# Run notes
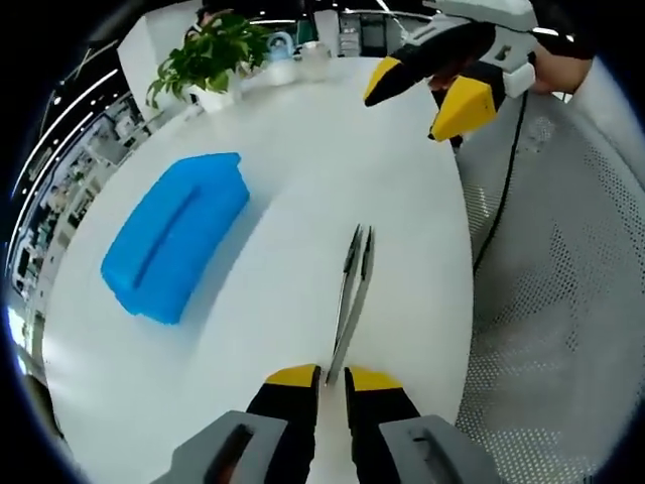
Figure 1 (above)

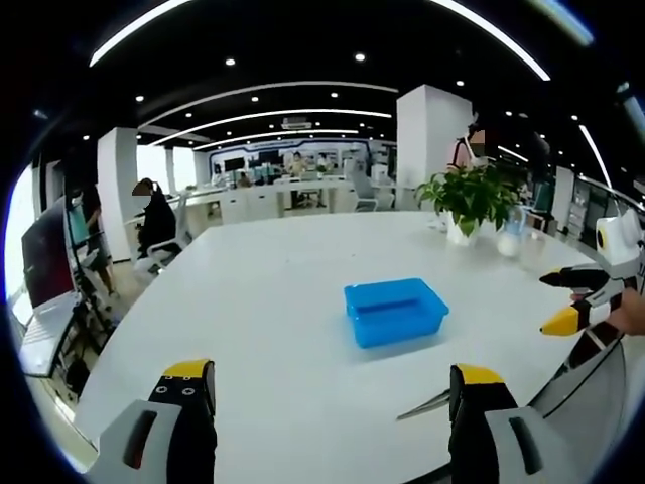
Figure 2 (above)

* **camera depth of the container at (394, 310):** 16.2 inches
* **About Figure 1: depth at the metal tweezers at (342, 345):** 5.2 inches
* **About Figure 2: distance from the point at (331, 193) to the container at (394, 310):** 114.2 inches
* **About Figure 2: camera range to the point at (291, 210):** 182.0 inches
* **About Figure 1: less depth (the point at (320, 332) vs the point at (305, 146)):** the point at (320, 332)
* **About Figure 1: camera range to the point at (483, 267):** 6.1 inches
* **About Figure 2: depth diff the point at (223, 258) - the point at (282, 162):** -168.7 inches
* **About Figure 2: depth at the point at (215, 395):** 9.2 inches
